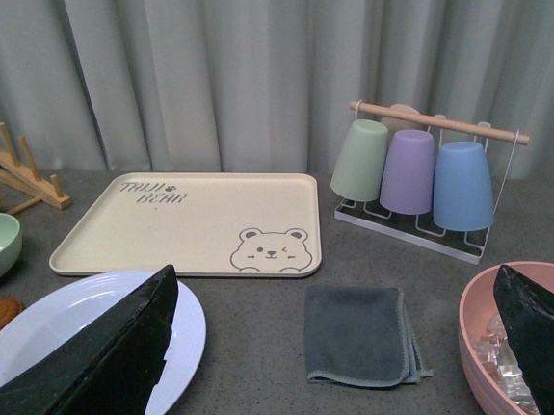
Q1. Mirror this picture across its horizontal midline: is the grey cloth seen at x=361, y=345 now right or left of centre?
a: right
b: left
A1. a

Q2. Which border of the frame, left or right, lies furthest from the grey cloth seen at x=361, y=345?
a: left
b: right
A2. a

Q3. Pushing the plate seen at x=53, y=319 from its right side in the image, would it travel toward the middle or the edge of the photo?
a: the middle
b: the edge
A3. b

